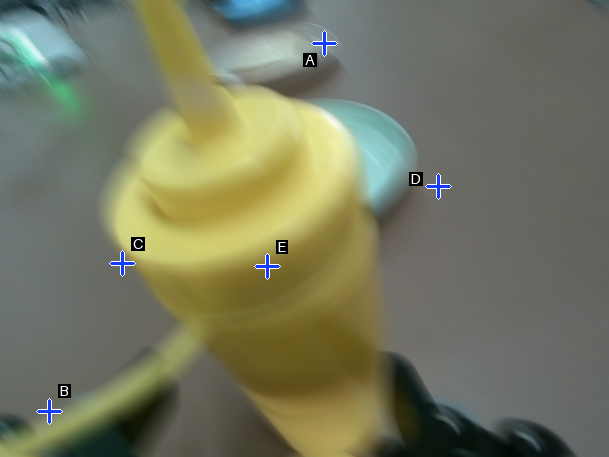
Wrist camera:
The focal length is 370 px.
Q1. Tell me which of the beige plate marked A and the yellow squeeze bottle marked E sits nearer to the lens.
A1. the yellow squeeze bottle

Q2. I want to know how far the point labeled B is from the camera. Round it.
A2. around 24 cm

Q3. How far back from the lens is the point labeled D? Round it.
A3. around 31 cm

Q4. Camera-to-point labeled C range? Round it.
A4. around 33 cm

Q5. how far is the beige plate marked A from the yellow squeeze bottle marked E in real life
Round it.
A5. around 58 cm

